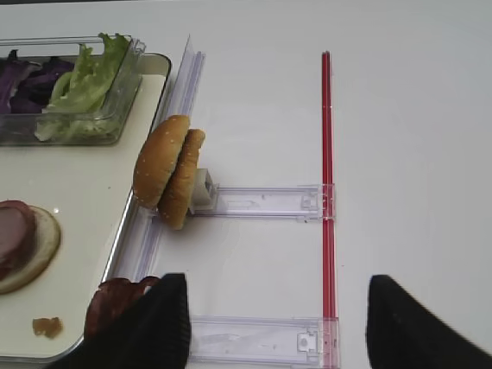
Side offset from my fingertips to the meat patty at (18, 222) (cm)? 22.4 cm left
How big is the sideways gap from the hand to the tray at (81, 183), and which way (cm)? 19.9 cm left
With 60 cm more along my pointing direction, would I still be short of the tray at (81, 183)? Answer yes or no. No
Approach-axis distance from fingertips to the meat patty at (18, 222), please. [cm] 23.5 cm
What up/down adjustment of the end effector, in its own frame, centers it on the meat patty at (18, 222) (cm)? 8.8 cm down
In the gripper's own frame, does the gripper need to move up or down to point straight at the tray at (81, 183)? Down
